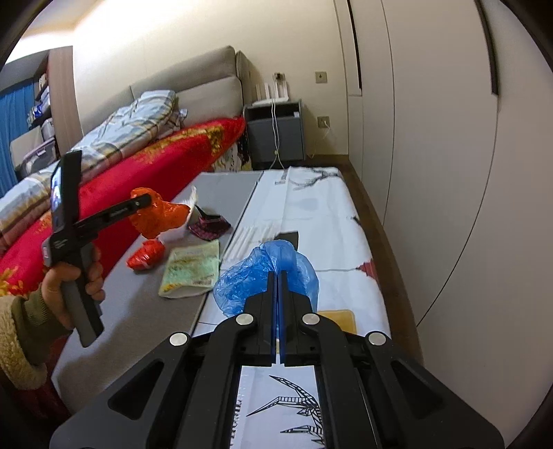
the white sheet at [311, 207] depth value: 43.6 centimeters
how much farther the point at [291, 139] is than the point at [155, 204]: 87.3 centimeters
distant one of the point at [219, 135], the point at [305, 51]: The point at [305, 51]
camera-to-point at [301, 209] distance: 43.4 centimeters
